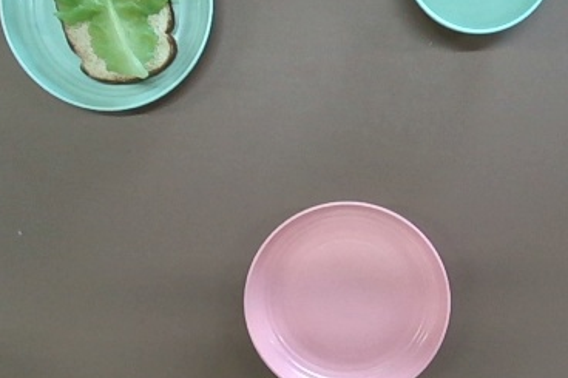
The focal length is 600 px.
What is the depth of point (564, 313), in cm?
59.9
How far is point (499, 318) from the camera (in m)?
0.60
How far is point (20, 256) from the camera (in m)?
0.60
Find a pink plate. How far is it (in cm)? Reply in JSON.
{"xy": [348, 301], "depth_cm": 59.7}
